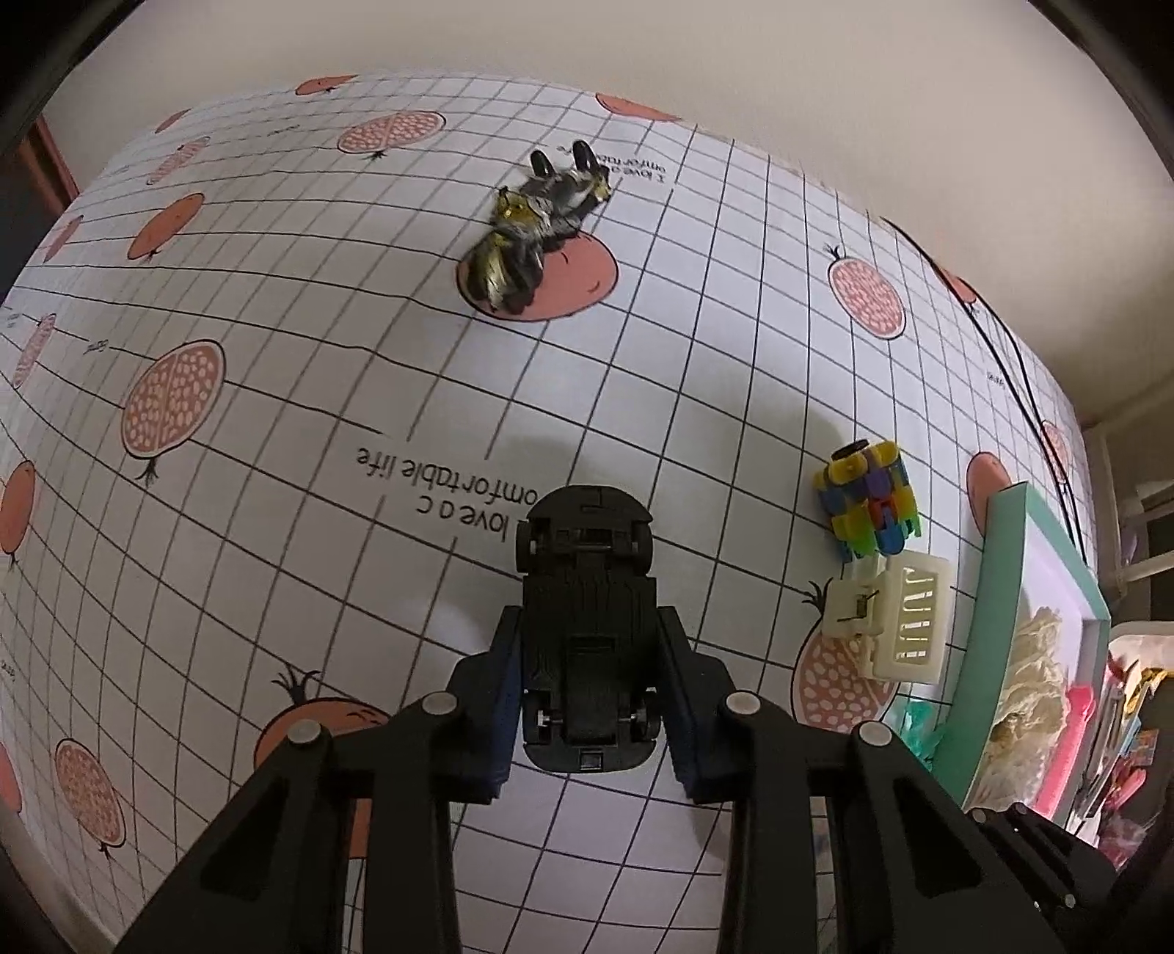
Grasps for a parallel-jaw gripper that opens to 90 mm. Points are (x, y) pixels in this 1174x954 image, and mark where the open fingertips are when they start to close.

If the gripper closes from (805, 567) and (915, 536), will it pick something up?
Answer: Yes

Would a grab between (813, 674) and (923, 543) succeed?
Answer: Yes

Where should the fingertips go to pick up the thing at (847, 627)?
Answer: [[803, 618], [925, 547]]

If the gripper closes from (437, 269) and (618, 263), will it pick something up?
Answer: Yes

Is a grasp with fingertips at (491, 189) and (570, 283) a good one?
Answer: Yes

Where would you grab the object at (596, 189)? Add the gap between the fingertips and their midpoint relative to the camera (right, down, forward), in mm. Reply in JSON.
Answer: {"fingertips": [[470, 233], [621, 247]], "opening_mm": 68, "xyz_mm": [-17, -118, 174]}

